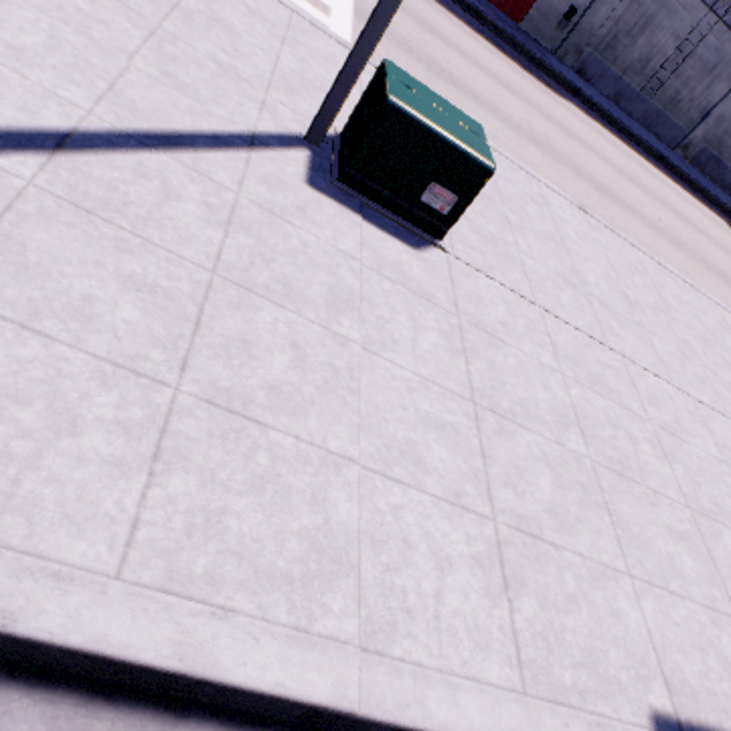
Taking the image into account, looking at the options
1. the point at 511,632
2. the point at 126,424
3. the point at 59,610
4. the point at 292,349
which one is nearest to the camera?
the point at 59,610

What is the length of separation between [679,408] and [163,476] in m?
7.17

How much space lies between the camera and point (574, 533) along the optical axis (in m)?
5.02

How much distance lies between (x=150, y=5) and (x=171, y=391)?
18.6 ft

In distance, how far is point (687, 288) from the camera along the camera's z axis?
43.7ft

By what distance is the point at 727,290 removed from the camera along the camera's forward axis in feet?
56.7

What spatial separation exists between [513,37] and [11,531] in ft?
88.3

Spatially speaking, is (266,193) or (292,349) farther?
(266,193)

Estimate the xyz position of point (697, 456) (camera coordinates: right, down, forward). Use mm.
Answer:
(3955, 1107, 7548)

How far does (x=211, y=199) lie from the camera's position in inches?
213

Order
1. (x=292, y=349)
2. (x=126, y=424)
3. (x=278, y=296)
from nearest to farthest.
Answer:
(x=126, y=424)
(x=292, y=349)
(x=278, y=296)

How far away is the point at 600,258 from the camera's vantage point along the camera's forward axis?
11029 millimetres

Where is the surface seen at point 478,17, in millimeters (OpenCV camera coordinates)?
(4205, -12675, 24831)

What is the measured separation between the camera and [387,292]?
603 cm

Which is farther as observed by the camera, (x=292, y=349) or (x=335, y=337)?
(x=335, y=337)

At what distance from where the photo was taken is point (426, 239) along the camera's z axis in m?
7.34

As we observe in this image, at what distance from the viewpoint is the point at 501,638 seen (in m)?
3.82

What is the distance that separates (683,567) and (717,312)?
31.0 feet

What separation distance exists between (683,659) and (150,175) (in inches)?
216

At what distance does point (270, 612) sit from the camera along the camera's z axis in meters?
3.09

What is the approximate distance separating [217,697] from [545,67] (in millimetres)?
27525

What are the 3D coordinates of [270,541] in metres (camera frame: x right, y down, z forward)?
(-0.50, 0.94, 3.38)

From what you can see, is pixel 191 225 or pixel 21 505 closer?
pixel 21 505
